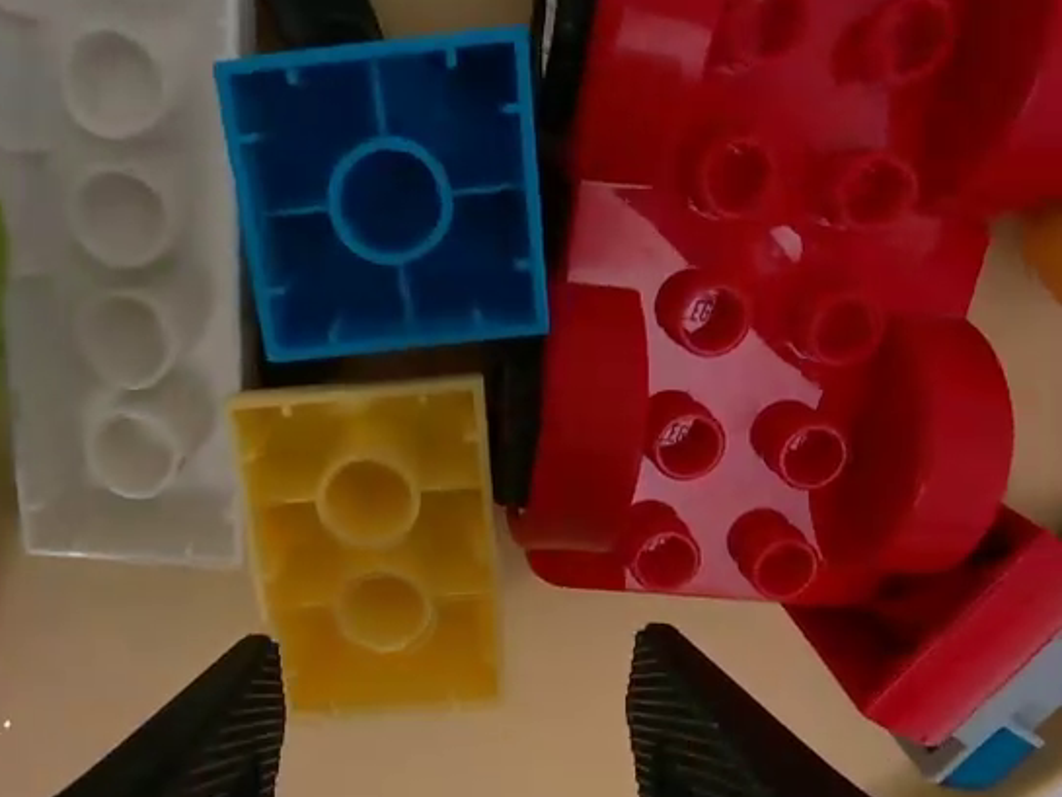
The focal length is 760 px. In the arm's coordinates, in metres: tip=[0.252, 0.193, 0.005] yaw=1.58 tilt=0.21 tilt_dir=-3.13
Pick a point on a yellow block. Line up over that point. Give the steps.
Yellow block: pixel (384, 550)
Spot straight below the gripper: (458, 640)
Error right in the picture ≈ -0.010 m
Error up in the picture ≈ 0.013 m
Picture right, in the arm's axes = (cos(yaw), sin(yaw)) = (cos(1.58), sin(1.58)) = (-0.009, 1.000)
Picture up, in the arm's axes = (-sin(yaw), cos(yaw)) = (-1.000, -0.009)
Move = error right × picture right + error up × picture up = -0.010 × (-0.009, 1.000) + 0.013 × (-1.000, -0.009) = (-0.013, -0.010) m
Target = tip + move = (0.252, 0.193) + (-0.013, -0.010) = (0.239, 0.183) m
Distance to move = √((-0.013)² + (-0.010)²) = 0.016 m
Lined up already (within 0.02 m)? 0.016 < 0.02, so yes
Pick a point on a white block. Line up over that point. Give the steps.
White block: pixel (69, 505)
Spot straight below the gripper: (458, 640)
Error right in the picture ≈ -0.057 m
Error up in the picture ≈ 0.016 m
Picture right, in the arm's axes = (cos(yaw), sin(yaw)) = (cos(1.58), sin(1.58)) = (-0.009, 1.000)
Picture up, in the arm's axes = (-sin(yaw), cos(yaw)) = (-1.000, -0.009)
Move = error right × picture right + error up × picture up = -0.057 × (-0.009, 1.000) + 0.016 × (-1.000, -0.009) = (-0.015, -0.057) m
Target = tip + move = (0.252, 0.193) + (-0.015, -0.057) = (0.237, 0.136) m
Distance to move = √((-0.015)² + (-0.057)²) = 0.059 m
Lined up already (within 0.02 m)? 0.059 ≥ 0.02, so no
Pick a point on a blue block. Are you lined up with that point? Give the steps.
Blue block: pixel (488, 303)
Spot straight below the gripper: (458, 640)
Error right in the picture ≈ 0.004 m
Error up in the picture ≈ 0.046 m
Picture right, in the arm's axes = (cos(yaw), sin(yaw)) = (cos(1.58), sin(1.58)) = (-0.009, 1.000)
Picture up, in the arm's axes = (-sin(yaw), cos(yaw)) = (-1.000, -0.009)
Move = error right × picture right + error up × picture up = 0.004 × (-0.009, 1.000) + 0.046 × (-1.000, -0.009) = (-0.046, 0.004) m
Target = tip + move = (0.252, 0.193) + (-0.046, 0.004) = (0.206, 0.197) m
Distance to move = √((-0.046)² + 0.004²) = 0.046 m
Lined up (within 0.02 m)? 0.046 ≥ 0.02, so no
